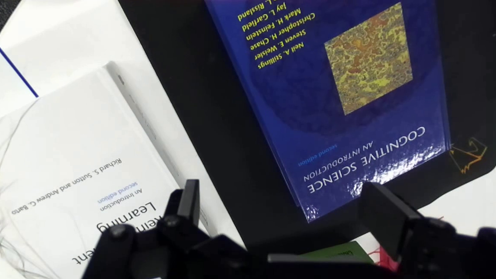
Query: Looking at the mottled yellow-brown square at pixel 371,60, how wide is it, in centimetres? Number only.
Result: 7.4
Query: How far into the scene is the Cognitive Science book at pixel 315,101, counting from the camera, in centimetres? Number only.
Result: 27.4
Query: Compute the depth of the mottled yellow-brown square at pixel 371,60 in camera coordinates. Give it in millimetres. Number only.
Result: 268
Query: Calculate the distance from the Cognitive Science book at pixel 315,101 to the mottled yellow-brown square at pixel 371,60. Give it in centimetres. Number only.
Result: 6.1
